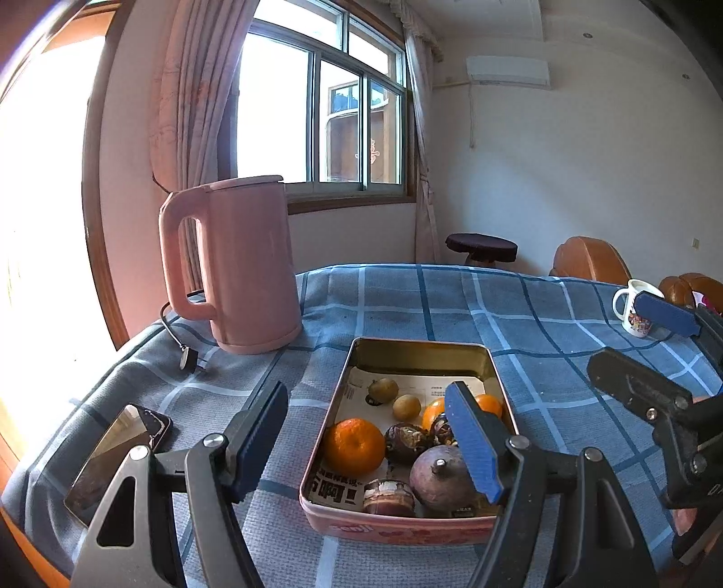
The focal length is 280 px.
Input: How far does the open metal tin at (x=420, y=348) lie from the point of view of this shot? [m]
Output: Roughly 0.294 m from the viewpoint.
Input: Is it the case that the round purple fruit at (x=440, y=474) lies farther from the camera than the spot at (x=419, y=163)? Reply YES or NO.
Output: NO
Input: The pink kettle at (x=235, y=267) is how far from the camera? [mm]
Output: Estimated at 311 mm.
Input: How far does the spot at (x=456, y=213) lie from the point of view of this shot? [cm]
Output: I'd estimate 252.7 cm.
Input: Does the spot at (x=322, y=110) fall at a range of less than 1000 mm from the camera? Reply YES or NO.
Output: NO
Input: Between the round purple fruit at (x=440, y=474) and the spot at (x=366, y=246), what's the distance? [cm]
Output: 184.8 cm
